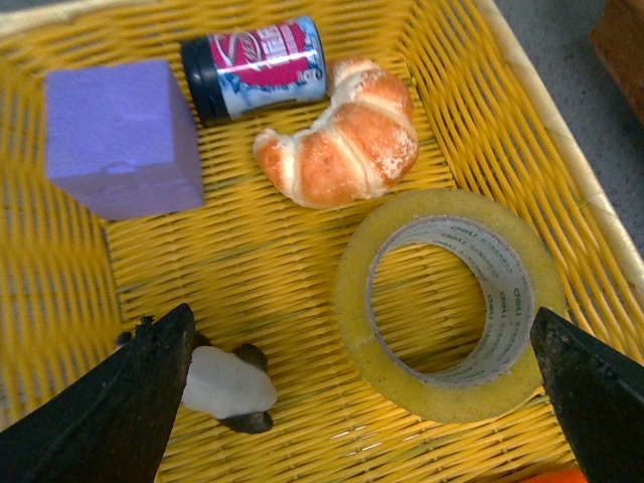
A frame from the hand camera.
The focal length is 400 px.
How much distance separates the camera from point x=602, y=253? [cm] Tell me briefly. Somewhere near 19.3 centimeters.
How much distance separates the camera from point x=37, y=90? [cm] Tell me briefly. Somewhere near 22.5 centimeters.
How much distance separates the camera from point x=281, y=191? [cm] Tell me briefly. Somewhere near 22.7 centimeters.
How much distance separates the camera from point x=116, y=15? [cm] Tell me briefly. Somewhere near 21.5 centimeters.
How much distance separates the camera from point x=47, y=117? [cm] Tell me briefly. Somewhere near 18.2 centimeters.
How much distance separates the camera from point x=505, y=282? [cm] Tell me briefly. Somewhere near 21.0 centimeters.
